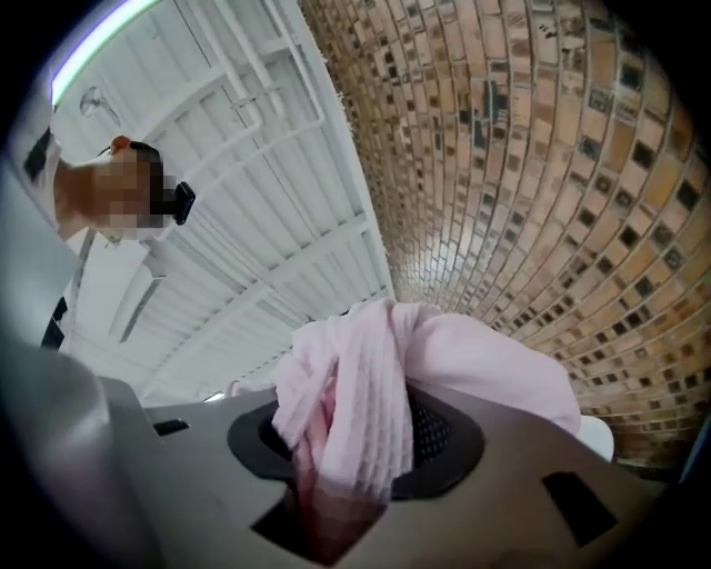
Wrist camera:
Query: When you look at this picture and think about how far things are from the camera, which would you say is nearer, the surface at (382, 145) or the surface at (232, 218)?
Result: the surface at (382, 145)
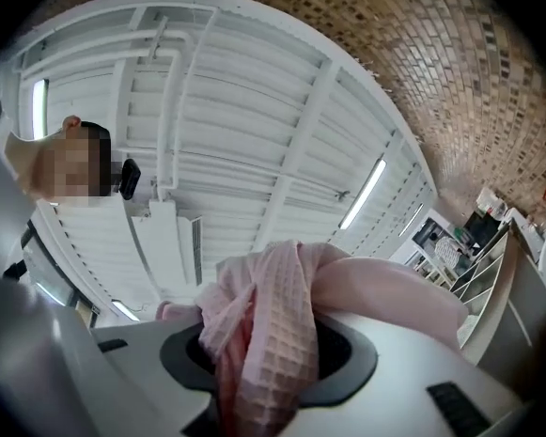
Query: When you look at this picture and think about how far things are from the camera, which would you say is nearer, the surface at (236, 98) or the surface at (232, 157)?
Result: the surface at (236, 98)
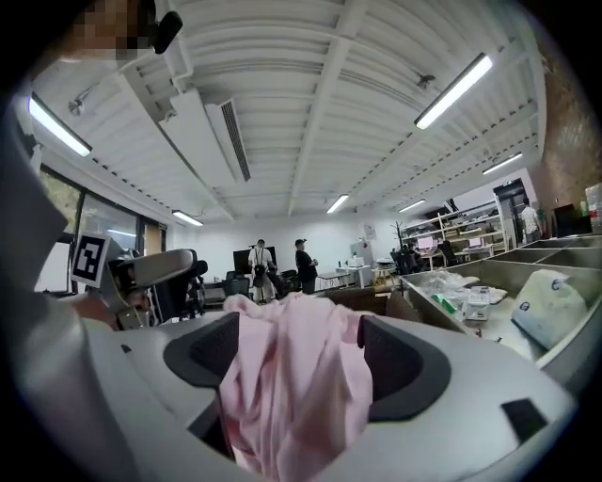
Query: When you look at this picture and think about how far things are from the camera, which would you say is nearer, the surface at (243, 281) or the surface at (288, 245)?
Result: the surface at (243, 281)
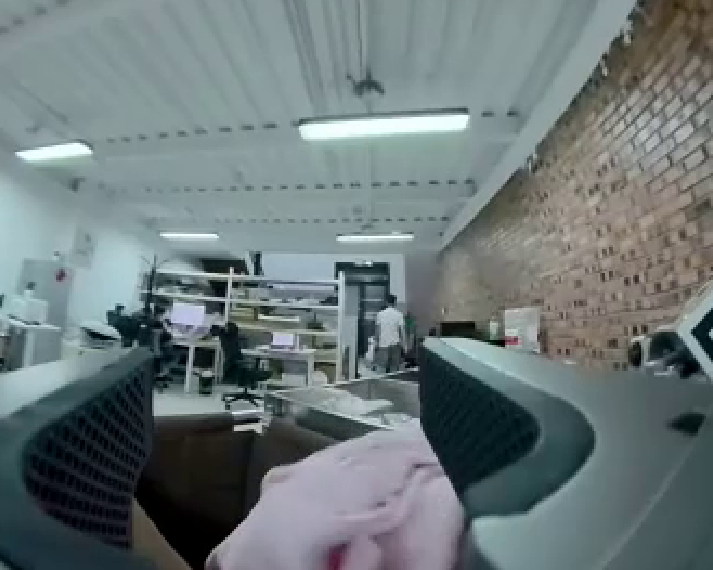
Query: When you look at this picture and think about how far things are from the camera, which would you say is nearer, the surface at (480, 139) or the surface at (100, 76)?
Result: the surface at (100, 76)
